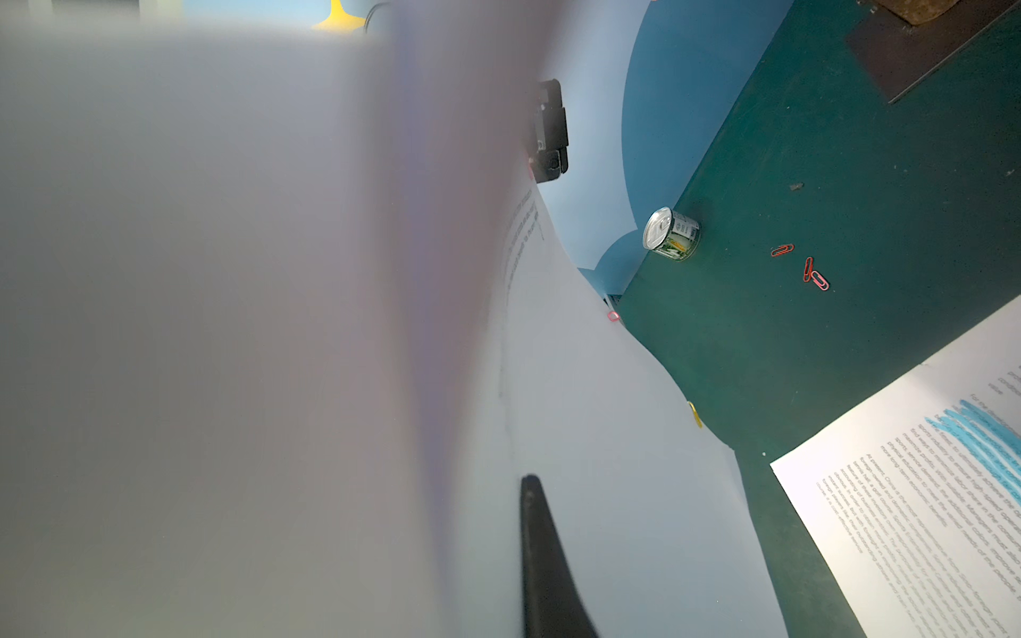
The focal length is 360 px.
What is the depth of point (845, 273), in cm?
38.0
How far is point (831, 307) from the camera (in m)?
0.38
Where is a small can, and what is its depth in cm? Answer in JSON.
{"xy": [671, 237], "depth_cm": 61.2}
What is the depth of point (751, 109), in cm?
59.8
